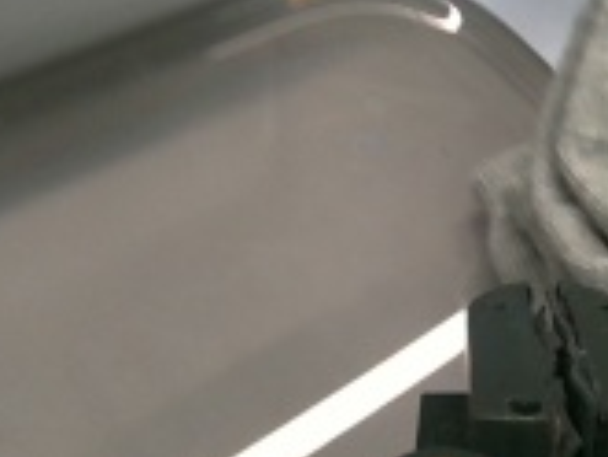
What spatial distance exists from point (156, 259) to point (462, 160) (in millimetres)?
60

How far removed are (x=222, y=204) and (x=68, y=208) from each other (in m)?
0.025

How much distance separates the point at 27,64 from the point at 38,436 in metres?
0.066

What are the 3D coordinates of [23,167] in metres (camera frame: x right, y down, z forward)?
(-0.046, -0.010, 0.149)

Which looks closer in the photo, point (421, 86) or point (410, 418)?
point (410, 418)

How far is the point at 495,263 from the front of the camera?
14.0 cm

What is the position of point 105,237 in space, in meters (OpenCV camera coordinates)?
(-0.032, 0.002, 0.142)

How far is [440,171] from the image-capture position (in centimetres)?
15.4

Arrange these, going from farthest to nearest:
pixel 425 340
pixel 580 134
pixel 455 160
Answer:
pixel 455 160 > pixel 425 340 > pixel 580 134

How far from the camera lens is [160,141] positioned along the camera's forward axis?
0.153 m

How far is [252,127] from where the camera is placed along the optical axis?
156 mm

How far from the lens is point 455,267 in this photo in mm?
142

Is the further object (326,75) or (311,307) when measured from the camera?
(326,75)

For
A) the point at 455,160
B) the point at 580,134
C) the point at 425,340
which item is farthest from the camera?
the point at 455,160

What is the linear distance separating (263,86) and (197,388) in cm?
6.3

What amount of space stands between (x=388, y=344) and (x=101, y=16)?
7.8 cm

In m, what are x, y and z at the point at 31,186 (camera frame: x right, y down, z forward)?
(-0.045, -0.007, 0.147)

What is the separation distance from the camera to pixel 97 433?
12.3 cm

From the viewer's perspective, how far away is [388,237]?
0.145 meters

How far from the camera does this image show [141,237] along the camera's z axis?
14.2 centimetres

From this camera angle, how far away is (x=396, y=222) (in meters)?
0.147

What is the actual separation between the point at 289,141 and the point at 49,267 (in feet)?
0.155
